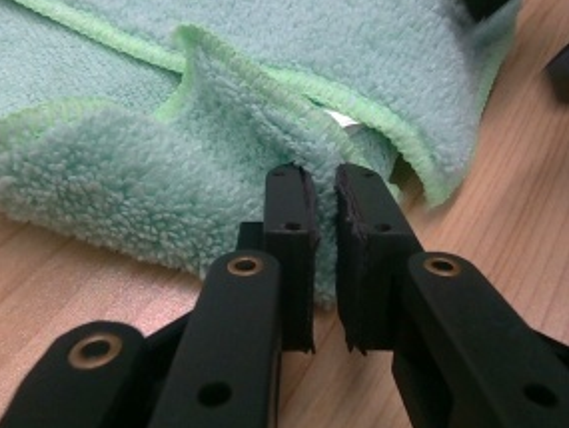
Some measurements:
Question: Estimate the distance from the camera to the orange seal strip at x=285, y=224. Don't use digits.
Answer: not in frame

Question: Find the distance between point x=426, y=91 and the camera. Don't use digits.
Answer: four inches

